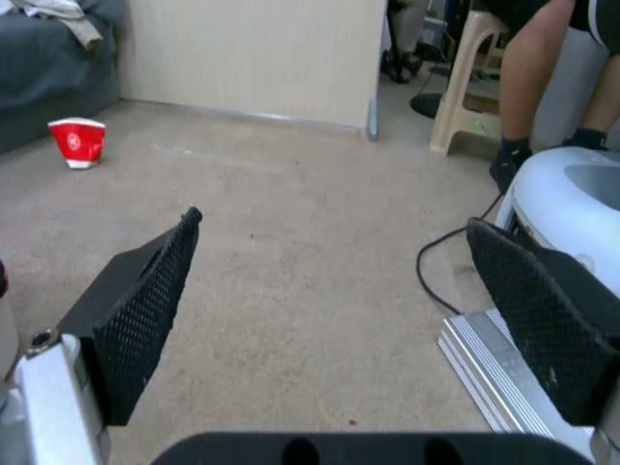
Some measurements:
Of the surface at (57,280) and the surface at (424,247), the one nearer the lens is the surface at (57,280).
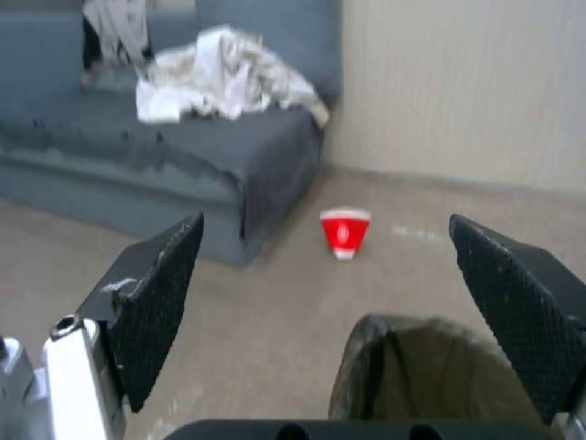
Of the surface at (472,95) and the surface at (283,286), the one nearer the lens is the surface at (283,286).
